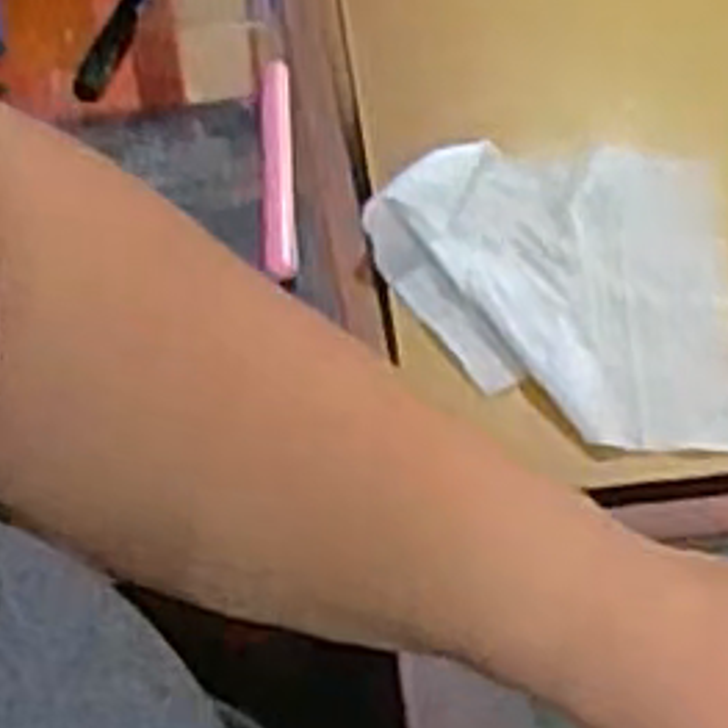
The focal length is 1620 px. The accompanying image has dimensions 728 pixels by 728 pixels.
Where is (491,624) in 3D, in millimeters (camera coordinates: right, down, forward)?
(34, 70, 437)

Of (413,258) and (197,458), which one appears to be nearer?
(197,458)

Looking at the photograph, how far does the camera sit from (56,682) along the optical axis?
30.5 cm

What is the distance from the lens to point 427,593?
1.439 ft

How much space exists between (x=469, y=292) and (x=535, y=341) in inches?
1.60

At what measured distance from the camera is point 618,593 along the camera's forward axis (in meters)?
0.426

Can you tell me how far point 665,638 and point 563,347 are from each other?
0.294 m

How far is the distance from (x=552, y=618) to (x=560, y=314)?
0.302m

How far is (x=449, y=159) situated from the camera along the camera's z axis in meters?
0.756

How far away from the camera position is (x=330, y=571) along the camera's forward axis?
0.442 meters

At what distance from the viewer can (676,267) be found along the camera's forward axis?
736 mm

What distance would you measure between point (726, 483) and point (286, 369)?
1.011ft

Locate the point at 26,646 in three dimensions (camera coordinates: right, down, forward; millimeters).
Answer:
(-62, 52, 303)

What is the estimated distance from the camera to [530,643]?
0.436m

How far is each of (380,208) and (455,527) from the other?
0.333 meters

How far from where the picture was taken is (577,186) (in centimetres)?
76.1

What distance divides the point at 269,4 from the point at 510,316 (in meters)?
0.233

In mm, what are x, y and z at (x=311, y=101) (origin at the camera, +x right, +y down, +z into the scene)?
(-27, -136, 836)

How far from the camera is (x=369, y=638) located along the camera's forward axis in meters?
0.465
